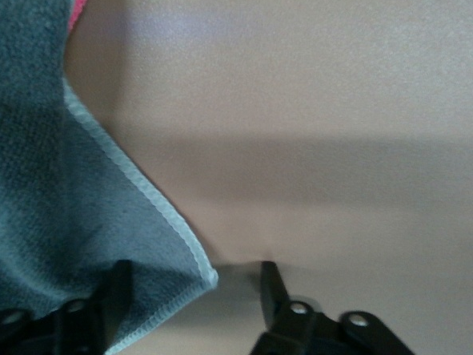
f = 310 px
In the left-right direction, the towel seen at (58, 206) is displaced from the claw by 5.2 centimetres left.
